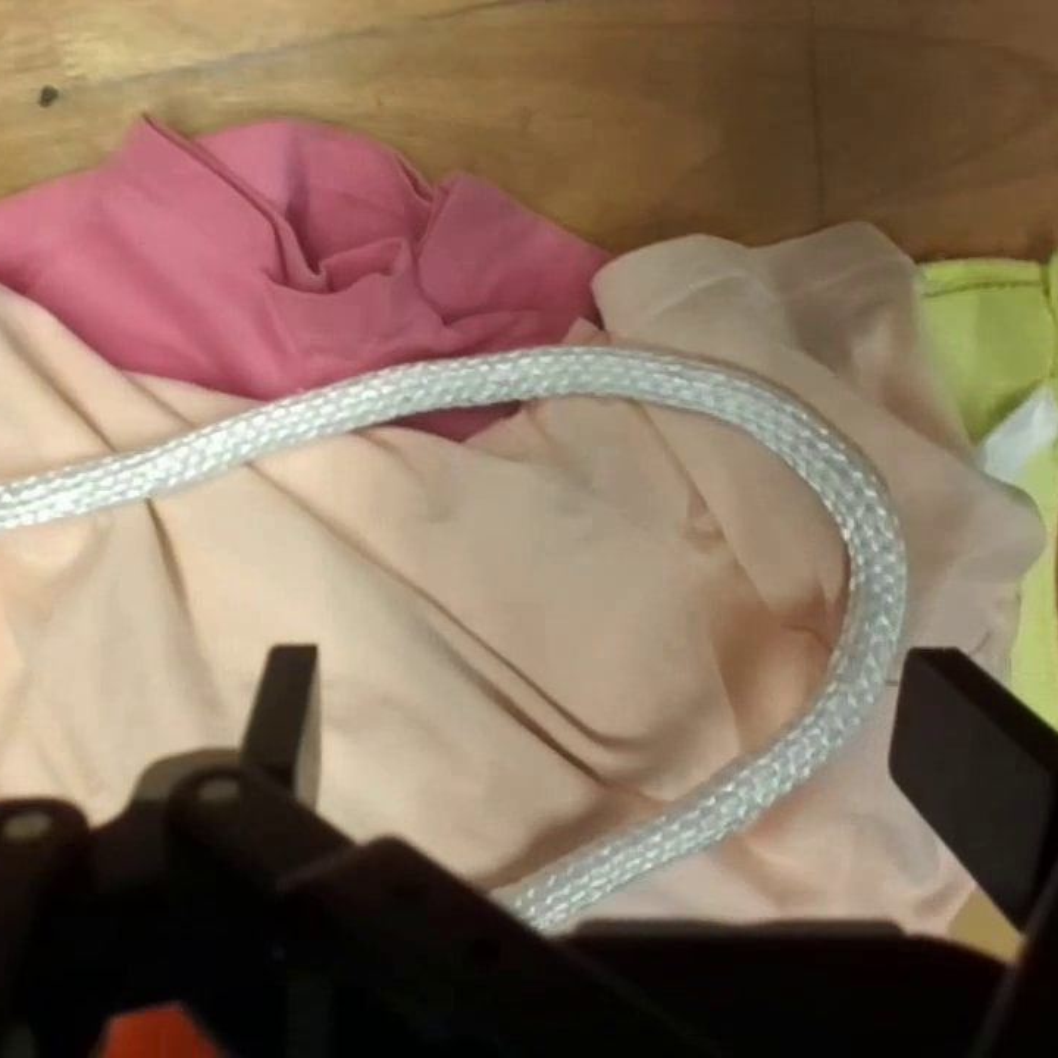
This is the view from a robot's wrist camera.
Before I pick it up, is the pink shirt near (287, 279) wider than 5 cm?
Yep.

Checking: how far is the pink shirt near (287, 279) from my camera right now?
28.5 cm.

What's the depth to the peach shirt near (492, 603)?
28.5 cm.

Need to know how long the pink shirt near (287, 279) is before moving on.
16.6 cm.

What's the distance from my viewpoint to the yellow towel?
31.8 cm.

